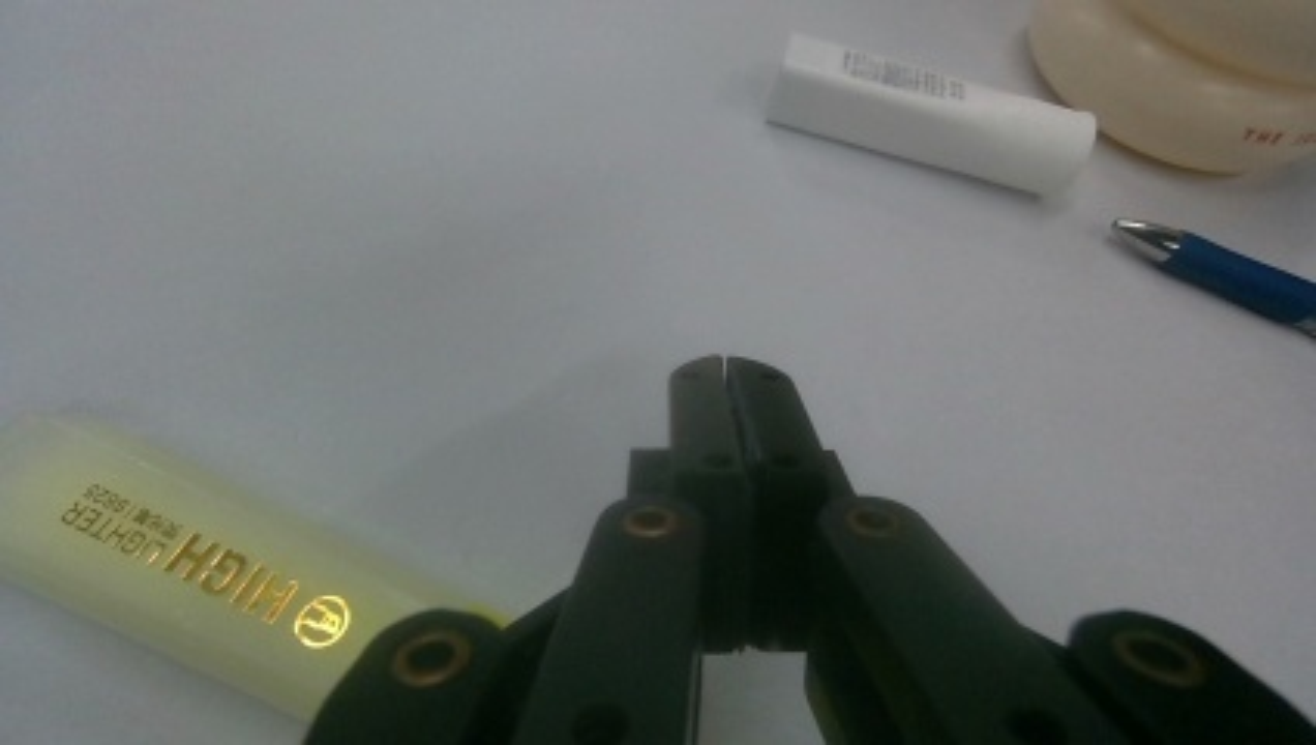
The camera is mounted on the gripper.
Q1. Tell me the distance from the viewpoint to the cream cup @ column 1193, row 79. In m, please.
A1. 0.196 metres.

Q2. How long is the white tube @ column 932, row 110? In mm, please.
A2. It comes to about 88 millimetres.

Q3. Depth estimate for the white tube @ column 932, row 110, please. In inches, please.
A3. That's 7.3 inches.

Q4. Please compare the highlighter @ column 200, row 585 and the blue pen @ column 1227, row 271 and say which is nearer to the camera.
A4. The highlighter is nearer.

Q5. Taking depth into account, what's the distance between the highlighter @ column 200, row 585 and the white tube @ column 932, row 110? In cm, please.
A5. I'd say 19.9 centimetres.

